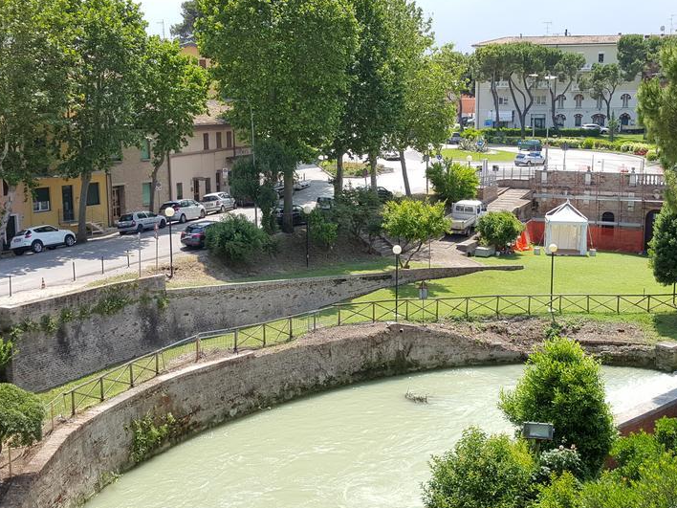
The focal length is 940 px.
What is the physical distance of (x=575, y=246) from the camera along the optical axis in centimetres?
4184

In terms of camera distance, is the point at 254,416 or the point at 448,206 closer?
the point at 254,416

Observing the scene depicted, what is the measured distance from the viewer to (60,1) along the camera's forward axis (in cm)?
3665

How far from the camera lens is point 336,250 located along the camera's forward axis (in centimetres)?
3771

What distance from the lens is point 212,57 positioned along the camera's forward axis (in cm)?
3762

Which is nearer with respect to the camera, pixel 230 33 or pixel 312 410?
pixel 312 410

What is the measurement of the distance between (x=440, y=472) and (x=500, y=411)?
9.91 meters

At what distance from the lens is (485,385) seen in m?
27.8

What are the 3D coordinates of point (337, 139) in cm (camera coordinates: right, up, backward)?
(-6, 509, -4170)

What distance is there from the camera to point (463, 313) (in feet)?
99.9

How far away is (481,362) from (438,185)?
18237mm

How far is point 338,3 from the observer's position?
37.0 m

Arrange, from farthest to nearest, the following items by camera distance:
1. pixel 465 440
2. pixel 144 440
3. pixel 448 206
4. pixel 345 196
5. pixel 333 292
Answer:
pixel 448 206 → pixel 345 196 → pixel 333 292 → pixel 144 440 → pixel 465 440

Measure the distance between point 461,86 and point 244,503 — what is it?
35.7m

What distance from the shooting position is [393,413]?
25638mm

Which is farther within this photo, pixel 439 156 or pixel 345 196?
pixel 439 156

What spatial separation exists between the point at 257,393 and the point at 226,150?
2774 cm

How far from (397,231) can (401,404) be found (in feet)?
32.8

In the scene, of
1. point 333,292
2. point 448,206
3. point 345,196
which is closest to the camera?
point 333,292

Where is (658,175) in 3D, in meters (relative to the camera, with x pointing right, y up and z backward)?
(15.78, 3.88, -45.40)

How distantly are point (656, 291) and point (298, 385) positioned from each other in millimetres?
14797

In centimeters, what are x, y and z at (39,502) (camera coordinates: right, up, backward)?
(-558, -465, -1789)

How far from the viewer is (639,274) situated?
37.6m
